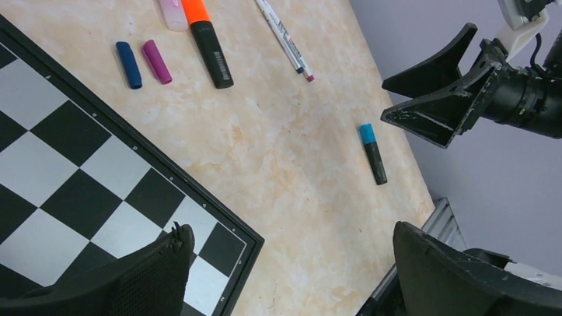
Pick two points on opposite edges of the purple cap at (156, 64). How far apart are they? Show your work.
Physical size: about 4.2 cm
Edges: (146, 42), (166, 83)
Apparent size = sqrt((166 - 146)^2 + (83 - 42)^2) = 46 px
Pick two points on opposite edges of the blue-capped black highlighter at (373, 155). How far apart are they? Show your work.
Physical size: about 10.6 cm
Edges: (364, 124), (382, 184)
Apparent size = sqrt((382 - 364)^2 + (184 - 124)^2) = 63 px
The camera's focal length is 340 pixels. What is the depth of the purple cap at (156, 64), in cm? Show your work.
Depth = focal length * physical size / apparent size = 340 * 4.2 / 46 = 31.0 cm
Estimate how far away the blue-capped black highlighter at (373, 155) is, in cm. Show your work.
Depth = focal length * physical size / apparent size = 340 * 10.6 / 63 = 57.2 cm
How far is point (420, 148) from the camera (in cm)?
77.0
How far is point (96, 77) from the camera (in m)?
0.288
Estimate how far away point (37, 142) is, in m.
0.213
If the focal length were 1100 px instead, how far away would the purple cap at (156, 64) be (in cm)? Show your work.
Depth = focal length * physical size / apparent size = 1100 * 4.2 / 46 = 100.4 cm
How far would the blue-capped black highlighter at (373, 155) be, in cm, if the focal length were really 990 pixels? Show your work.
Depth = focal length * physical size / apparent size = 990 * 10.6 / 63 = 166.6 cm
